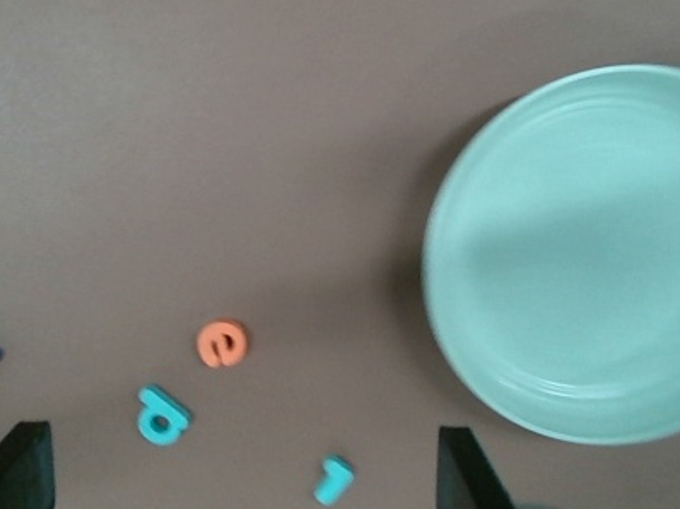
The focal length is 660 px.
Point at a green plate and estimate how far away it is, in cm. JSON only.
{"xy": [622, 241], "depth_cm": 35.4}
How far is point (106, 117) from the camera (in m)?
0.35
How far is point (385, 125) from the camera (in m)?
0.35
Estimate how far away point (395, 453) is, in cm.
37.8
